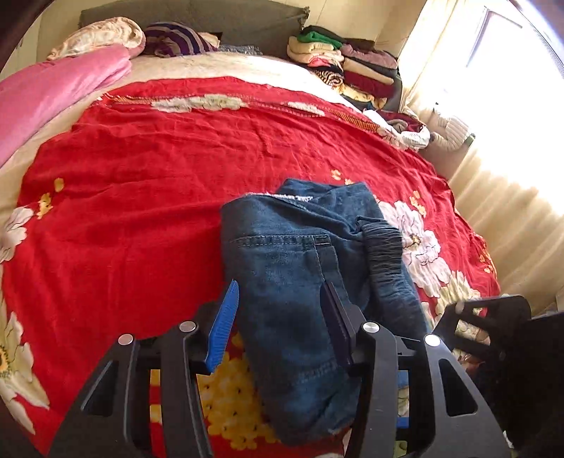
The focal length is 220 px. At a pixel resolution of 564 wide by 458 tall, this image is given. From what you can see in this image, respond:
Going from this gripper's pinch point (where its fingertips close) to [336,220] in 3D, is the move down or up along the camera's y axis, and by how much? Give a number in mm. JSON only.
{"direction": "up", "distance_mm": 44}

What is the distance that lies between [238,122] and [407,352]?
0.370 m

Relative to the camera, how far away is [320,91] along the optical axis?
76.7 cm

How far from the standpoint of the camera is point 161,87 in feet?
1.281

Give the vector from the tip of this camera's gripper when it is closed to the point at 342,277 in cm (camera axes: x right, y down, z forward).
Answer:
(4.6, -0.2, 2.0)

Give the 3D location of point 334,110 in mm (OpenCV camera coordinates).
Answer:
(155, -350, 537)

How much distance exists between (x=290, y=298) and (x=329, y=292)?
3.5 centimetres

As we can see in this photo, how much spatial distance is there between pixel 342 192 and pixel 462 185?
1.569 meters

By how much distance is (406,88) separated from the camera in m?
1.293

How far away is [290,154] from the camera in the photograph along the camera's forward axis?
305 millimetres

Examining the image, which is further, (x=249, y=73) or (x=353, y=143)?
(x=249, y=73)

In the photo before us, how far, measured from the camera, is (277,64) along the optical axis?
104.8cm

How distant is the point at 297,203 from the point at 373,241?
0.071 m

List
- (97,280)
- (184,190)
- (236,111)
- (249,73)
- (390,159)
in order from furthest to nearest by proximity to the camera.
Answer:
(249,73) → (390,159) → (236,111) → (184,190) → (97,280)

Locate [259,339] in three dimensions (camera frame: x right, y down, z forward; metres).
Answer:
(-0.013, 0.065, 0.119)

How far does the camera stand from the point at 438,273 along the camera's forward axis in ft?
0.811

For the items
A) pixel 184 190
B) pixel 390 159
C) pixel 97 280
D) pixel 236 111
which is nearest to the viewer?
pixel 97 280

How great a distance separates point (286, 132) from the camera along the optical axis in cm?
34.7

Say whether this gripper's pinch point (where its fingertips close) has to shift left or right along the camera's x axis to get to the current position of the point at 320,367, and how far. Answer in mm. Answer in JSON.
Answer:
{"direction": "right", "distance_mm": 25}

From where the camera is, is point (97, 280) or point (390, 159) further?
point (390, 159)

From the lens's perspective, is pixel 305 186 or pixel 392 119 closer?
pixel 305 186

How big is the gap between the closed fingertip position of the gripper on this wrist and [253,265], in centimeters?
2.3

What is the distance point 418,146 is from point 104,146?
1.677 m

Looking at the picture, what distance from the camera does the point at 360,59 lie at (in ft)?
4.139

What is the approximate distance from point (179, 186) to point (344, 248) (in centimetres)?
17.6

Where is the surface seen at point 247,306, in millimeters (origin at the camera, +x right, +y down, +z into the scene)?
(-20, 46, 129)

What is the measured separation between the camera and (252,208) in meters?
0.162
